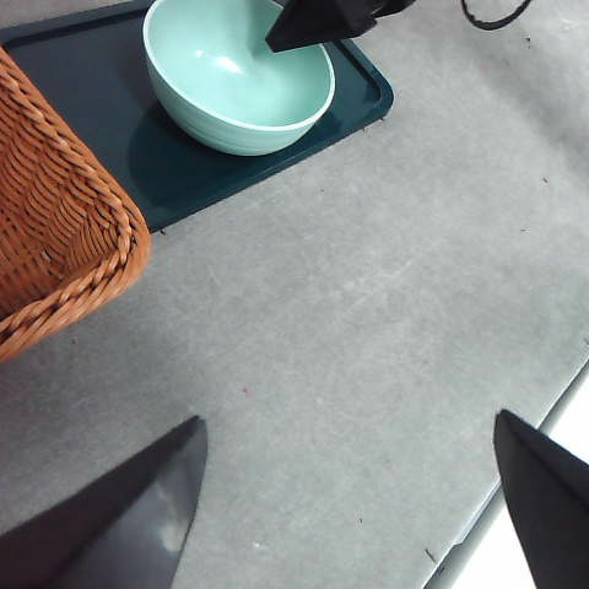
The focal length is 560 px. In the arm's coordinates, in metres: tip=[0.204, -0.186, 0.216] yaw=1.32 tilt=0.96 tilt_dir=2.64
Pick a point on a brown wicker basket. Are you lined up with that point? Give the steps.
Brown wicker basket: at (50, 239)
Where the gripper would land, going straight down: (225, 549)
Offset right in the image: about -0.114 m
Offset up in the image: about 0.141 m
Image right, in the arm's axes = (cos(yaw), sin(yaw)) = (cos(1.32), sin(1.32)) = (0.248, 0.969)
Image up, in the arm's axes = (-sin(yaw), cos(yaw)) = (-0.969, 0.248)
Move = offset right * image right + offset up * image up = -0.114 * (0.248, 0.969) + 0.141 * (-0.969, 0.248) = (-0.165, -0.075) m
New position = tip + move = (0.204, -0.186) + (-0.165, -0.075) = (0.039, -0.261) m
Distance to move = sqrt((-0.165)^2 + (-0.075)^2) = 0.181 m
Lined up (within 0.02 m)? 0.181 >= 0.02, so no
